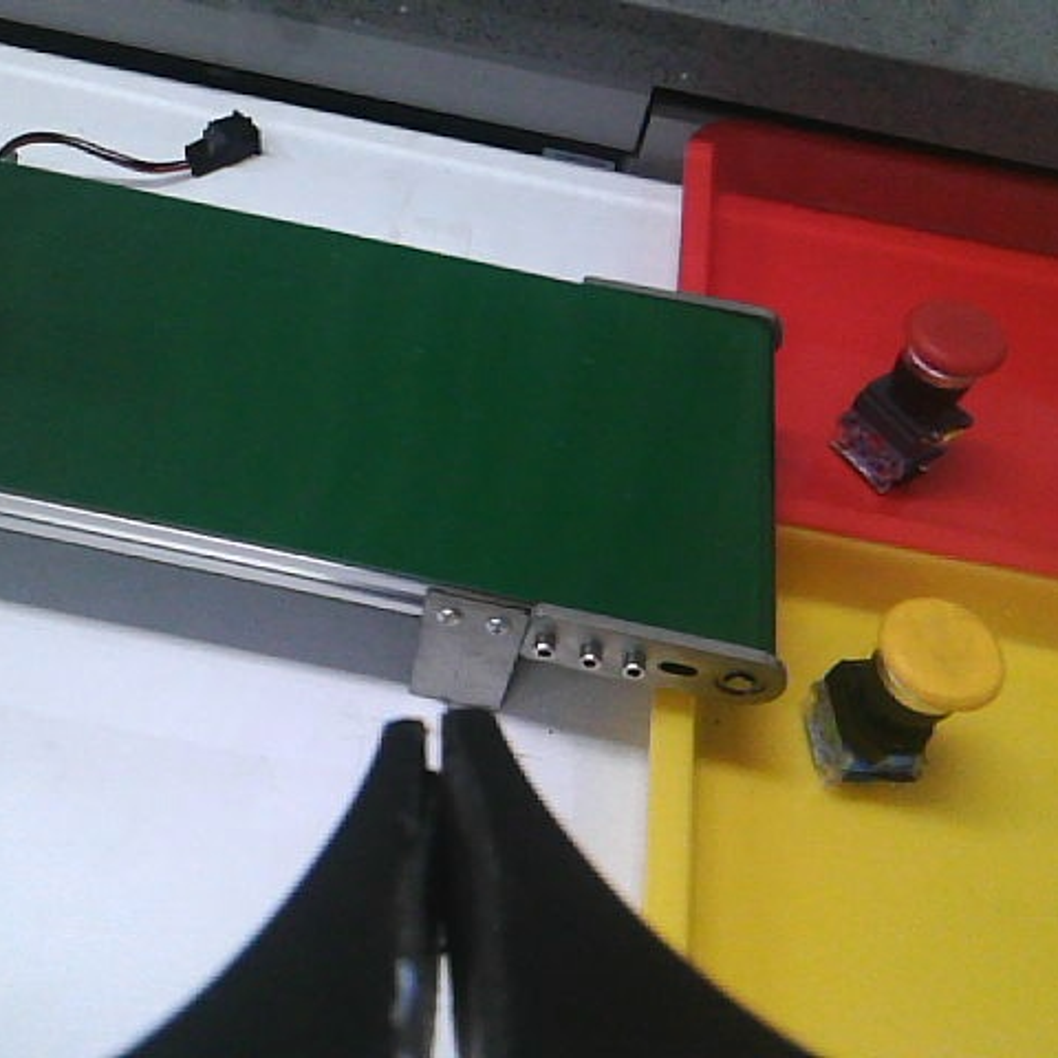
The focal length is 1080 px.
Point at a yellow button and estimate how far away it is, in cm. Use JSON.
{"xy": [944, 666], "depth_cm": 32.8}
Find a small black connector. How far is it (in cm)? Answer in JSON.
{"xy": [228, 142], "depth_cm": 54.1}
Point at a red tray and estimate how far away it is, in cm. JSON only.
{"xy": [836, 232], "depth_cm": 56.3}
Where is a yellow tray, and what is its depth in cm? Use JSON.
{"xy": [953, 913], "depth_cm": 35.7}
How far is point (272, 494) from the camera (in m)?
0.347
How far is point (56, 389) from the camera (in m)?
0.363
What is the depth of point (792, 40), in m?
0.498
